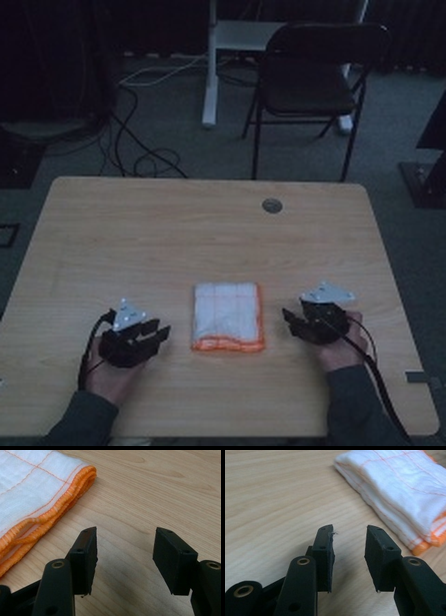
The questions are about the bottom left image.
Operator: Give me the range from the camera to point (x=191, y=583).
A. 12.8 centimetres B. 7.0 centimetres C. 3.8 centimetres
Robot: B. 7.0 centimetres
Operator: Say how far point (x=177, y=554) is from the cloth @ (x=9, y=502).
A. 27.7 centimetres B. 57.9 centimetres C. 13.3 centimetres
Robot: C. 13.3 centimetres
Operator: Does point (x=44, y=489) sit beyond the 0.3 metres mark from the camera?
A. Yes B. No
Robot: B. No
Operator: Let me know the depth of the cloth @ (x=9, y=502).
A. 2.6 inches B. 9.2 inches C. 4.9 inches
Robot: C. 4.9 inches
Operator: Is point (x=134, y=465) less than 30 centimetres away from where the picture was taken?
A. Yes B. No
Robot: A. Yes
